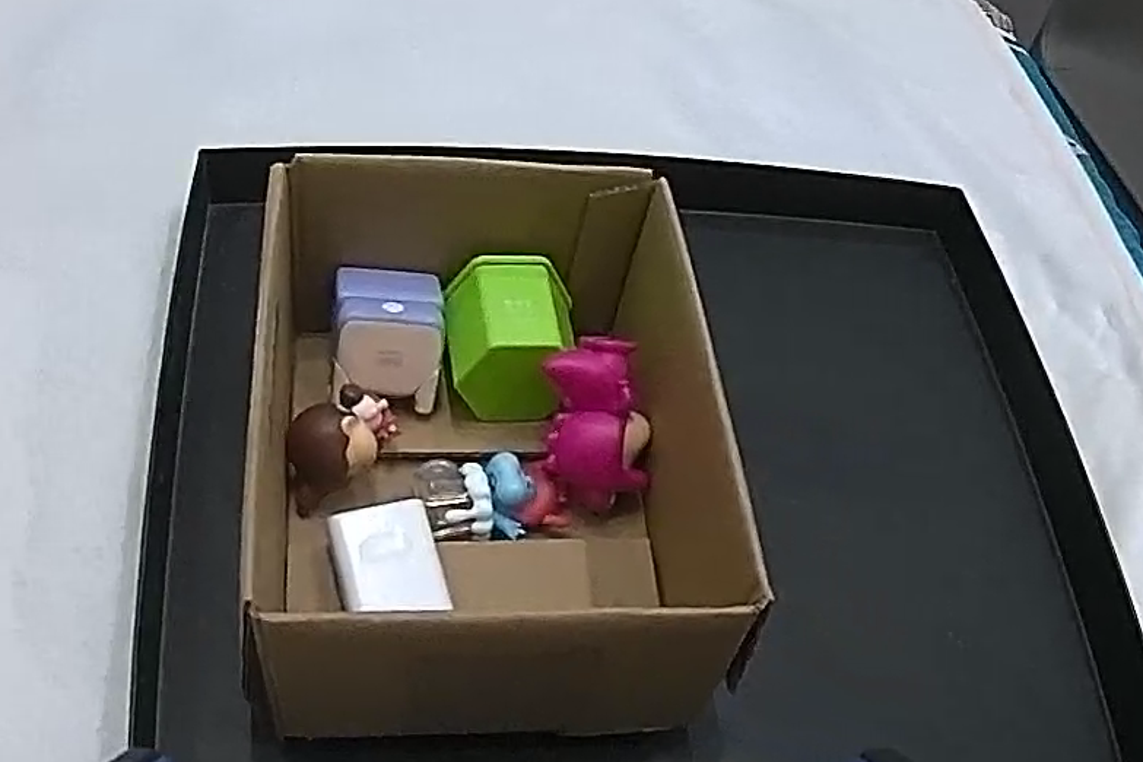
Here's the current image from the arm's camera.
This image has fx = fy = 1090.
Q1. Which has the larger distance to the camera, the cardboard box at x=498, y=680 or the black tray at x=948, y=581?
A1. The more distant is the black tray.

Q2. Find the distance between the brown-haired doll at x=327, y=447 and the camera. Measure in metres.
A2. 0.407 metres or so.

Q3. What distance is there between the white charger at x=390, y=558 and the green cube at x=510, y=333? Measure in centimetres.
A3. Around 10.4 centimetres, point to point.

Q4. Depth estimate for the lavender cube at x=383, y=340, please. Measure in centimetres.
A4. 42.7 centimetres or so.

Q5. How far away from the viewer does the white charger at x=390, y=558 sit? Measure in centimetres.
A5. 39.1 centimetres from the camera.

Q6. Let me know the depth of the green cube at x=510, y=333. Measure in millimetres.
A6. Its depth is about 427 millimetres.

